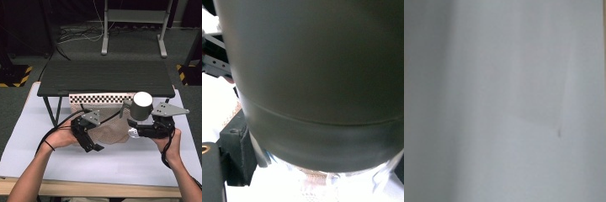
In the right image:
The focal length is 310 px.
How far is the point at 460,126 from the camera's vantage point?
0.236m

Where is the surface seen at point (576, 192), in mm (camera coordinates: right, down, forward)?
(49, 65, 235)

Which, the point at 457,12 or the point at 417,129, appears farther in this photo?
the point at 457,12

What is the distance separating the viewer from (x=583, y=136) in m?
0.254

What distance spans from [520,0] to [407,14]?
0.105 metres

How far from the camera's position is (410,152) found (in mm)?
219

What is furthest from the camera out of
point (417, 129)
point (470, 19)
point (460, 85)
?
point (470, 19)

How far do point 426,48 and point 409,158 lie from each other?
0.095 metres

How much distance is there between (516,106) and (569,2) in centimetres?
12.1

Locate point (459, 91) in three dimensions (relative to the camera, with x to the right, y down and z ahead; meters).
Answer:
(-0.037, -0.008, 0.247)

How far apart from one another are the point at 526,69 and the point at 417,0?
11.6cm

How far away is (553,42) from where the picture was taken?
28.4 cm

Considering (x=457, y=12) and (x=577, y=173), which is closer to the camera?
(x=577, y=173)

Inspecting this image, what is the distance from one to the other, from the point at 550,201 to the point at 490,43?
0.441ft

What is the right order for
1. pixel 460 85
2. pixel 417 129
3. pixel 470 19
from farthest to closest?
1. pixel 470 19
2. pixel 460 85
3. pixel 417 129

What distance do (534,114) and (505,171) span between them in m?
0.052

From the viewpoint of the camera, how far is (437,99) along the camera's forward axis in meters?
0.241

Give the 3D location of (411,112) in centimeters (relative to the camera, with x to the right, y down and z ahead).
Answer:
(-7.2, 0.9, 23.2)

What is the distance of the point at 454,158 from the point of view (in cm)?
22.5

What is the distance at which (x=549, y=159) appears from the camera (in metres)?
0.240

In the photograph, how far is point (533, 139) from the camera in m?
0.244

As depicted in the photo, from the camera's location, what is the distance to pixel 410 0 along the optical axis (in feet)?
0.899

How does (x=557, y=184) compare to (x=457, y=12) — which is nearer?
(x=557, y=184)
